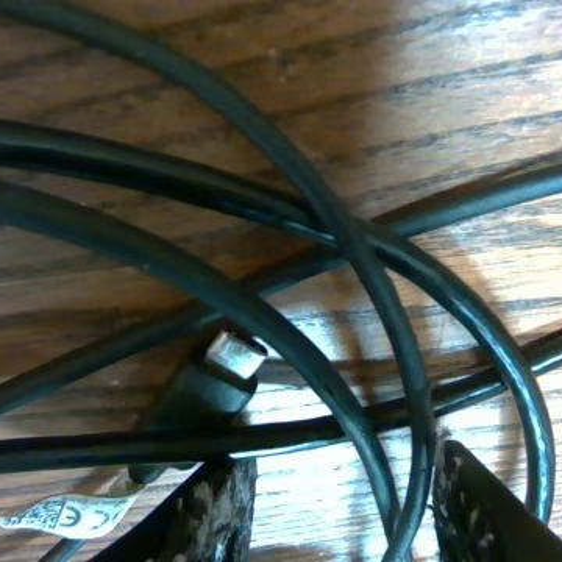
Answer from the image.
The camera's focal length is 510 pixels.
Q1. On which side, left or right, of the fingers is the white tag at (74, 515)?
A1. Left

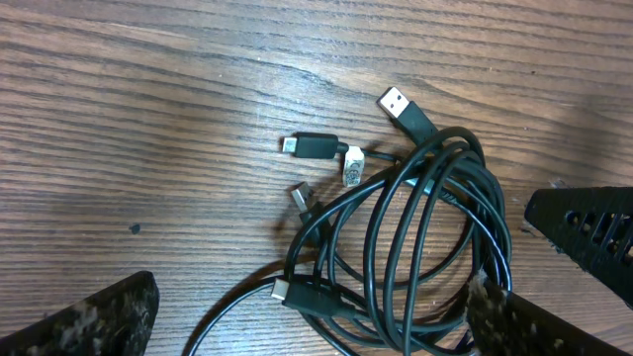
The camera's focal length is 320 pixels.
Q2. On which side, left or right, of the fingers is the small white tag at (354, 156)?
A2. Right

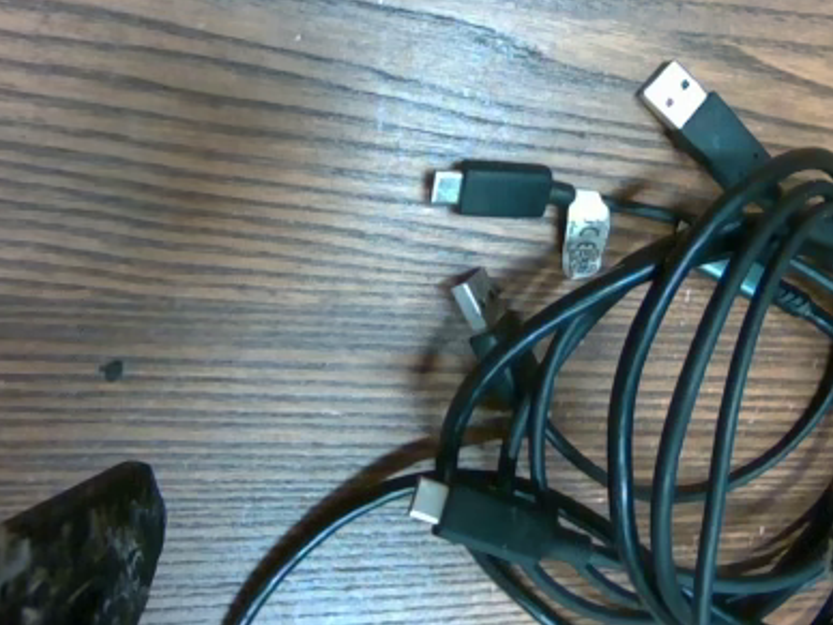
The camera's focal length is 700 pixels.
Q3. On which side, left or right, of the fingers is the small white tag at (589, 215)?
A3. Right

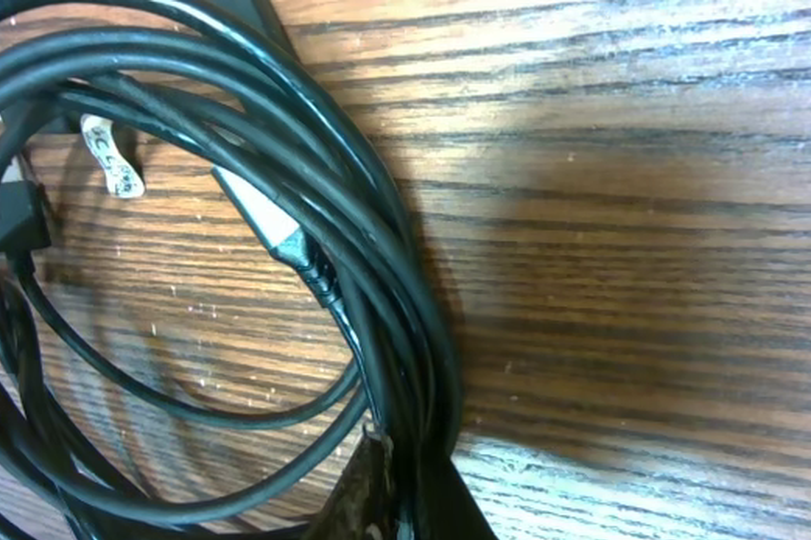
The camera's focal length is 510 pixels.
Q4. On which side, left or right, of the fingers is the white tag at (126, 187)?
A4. Left

